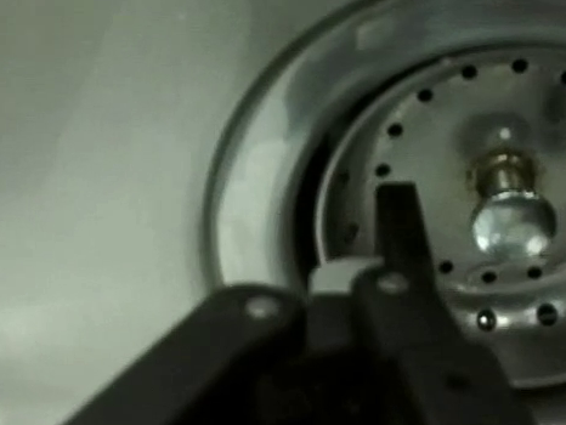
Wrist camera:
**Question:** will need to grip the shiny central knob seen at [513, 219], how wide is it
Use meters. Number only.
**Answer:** 0.013

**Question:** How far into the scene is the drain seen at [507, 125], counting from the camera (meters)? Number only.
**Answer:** 0.158

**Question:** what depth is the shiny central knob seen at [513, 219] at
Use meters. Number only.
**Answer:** 0.165

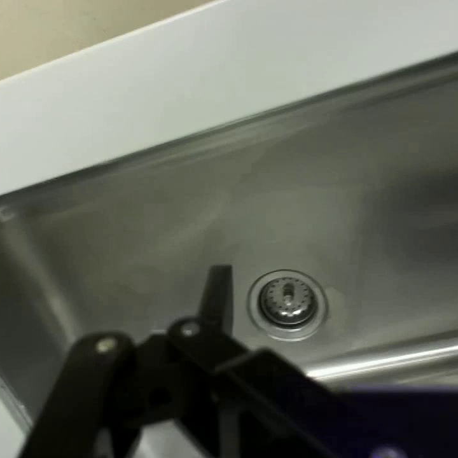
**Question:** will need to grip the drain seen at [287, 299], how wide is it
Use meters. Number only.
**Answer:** 0.112

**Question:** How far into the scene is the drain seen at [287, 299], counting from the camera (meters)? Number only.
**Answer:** 0.680

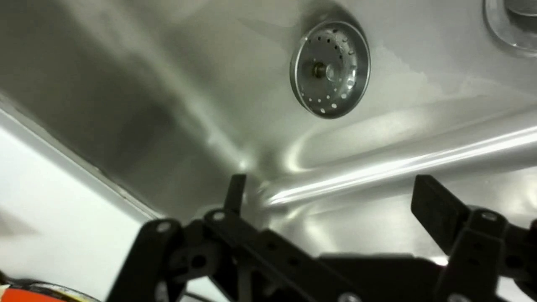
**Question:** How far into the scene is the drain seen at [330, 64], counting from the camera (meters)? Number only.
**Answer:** 0.286

